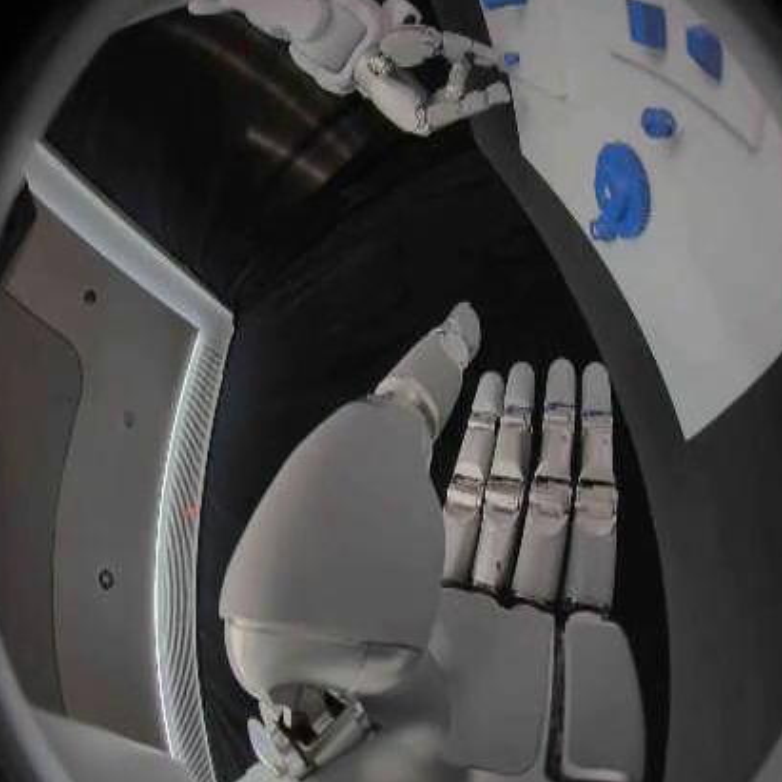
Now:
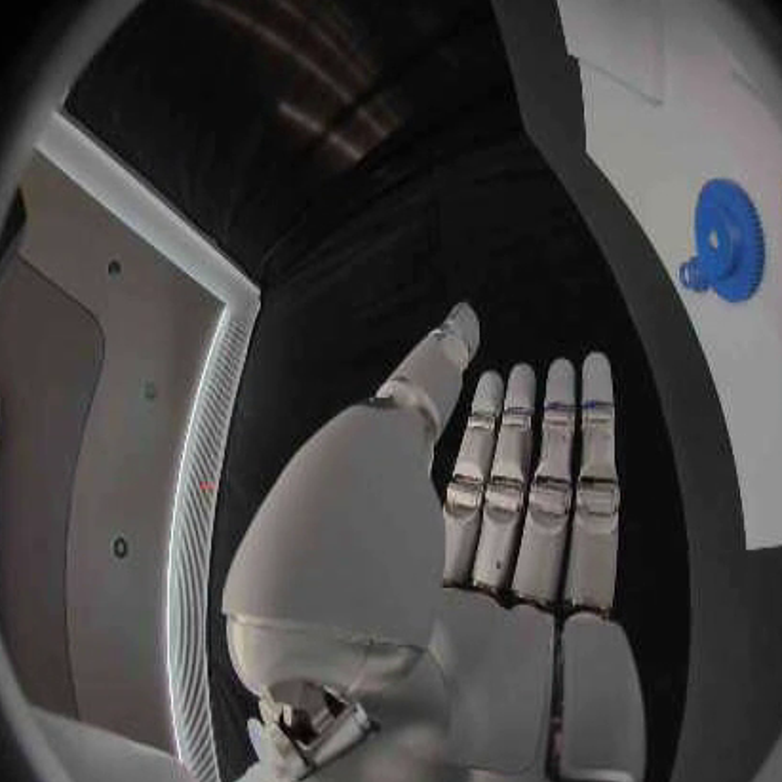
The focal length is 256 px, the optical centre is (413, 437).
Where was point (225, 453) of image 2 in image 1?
[205, 475]
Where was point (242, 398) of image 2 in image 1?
[219, 422]
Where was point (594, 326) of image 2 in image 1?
[550, 316]
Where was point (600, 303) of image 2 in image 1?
[555, 294]
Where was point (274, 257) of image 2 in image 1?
[246, 281]
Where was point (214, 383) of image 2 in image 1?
[191, 408]
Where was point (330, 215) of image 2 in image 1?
[299, 237]
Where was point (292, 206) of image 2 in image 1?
[262, 230]
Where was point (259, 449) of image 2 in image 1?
[239, 470]
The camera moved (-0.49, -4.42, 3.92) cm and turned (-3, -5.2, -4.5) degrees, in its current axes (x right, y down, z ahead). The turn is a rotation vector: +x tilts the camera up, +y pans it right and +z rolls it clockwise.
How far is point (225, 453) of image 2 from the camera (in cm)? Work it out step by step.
In image 1: (205, 475)
Lens distortion: too large to triangulate
Depth by eye ≈ 130.6 cm
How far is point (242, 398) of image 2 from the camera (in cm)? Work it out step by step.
In image 1: (219, 422)
Lens distortion: too large to triangulate
Depth by eye ≈ 136.1 cm
